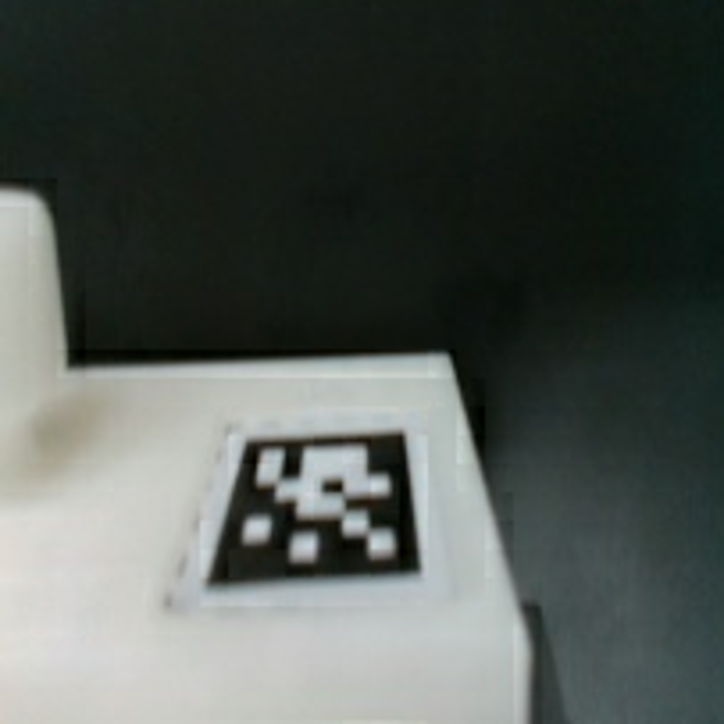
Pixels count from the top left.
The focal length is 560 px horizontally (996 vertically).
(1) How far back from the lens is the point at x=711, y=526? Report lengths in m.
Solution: Roughly 0.095 metres
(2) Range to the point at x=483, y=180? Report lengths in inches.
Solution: Roughly 3.4 inches
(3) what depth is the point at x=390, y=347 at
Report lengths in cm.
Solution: Roughly 9.0 centimetres
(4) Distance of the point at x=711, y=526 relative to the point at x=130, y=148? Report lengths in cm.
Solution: Roughly 10.0 centimetres
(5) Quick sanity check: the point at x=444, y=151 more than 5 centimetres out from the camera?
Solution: Yes
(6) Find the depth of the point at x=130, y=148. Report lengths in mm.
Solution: Roughly 85 millimetres
